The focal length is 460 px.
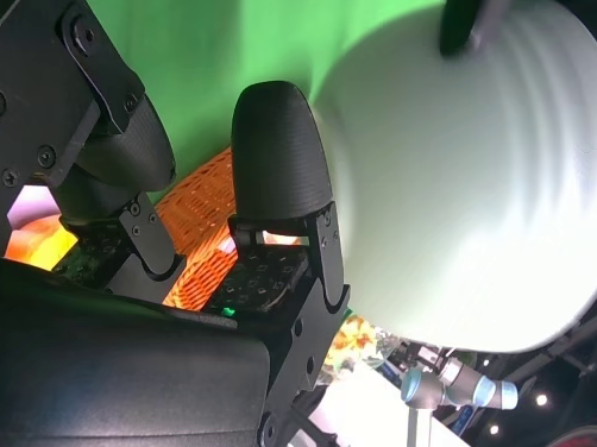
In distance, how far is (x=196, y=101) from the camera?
380 mm

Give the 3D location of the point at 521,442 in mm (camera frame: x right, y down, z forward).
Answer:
(2298, 2269, 4777)

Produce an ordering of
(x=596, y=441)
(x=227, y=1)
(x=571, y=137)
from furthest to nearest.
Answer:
(x=596, y=441) → (x=227, y=1) → (x=571, y=137)

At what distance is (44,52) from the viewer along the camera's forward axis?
0.225 ft

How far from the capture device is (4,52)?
63mm

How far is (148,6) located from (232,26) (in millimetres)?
88

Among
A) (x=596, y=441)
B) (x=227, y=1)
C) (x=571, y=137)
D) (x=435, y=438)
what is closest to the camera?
(x=571, y=137)

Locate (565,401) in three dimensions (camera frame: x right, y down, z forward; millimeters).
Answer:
(2652, 1773, 4638)

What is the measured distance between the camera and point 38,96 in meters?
0.07

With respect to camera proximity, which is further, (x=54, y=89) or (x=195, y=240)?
(x=195, y=240)

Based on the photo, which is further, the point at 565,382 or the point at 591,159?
the point at 565,382

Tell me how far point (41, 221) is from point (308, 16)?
0.30m

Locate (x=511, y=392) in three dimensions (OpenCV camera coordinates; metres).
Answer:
(0.633, 0.504, 1.380)

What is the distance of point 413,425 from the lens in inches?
68.73

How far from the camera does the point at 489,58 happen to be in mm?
201

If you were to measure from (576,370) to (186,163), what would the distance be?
17.417ft

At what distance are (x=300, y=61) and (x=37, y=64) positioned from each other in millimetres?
429

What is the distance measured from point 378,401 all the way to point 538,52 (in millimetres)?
2173

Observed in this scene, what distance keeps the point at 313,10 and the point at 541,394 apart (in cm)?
535.8

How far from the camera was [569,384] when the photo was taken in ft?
15.25

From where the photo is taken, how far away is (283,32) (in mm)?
423

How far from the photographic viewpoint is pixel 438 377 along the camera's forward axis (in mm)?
1380

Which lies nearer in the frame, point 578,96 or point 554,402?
point 578,96
